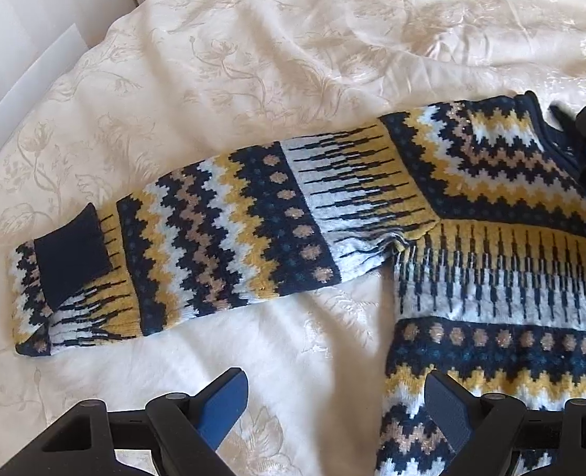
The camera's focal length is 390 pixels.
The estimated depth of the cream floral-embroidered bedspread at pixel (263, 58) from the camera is 16 inches.
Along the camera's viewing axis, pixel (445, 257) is 10 inches out.
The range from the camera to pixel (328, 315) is 10 inches.
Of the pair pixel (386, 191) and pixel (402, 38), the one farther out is pixel (402, 38).
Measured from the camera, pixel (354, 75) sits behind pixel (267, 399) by 6 inches.
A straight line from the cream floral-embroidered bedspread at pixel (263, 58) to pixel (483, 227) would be 12 inches long.
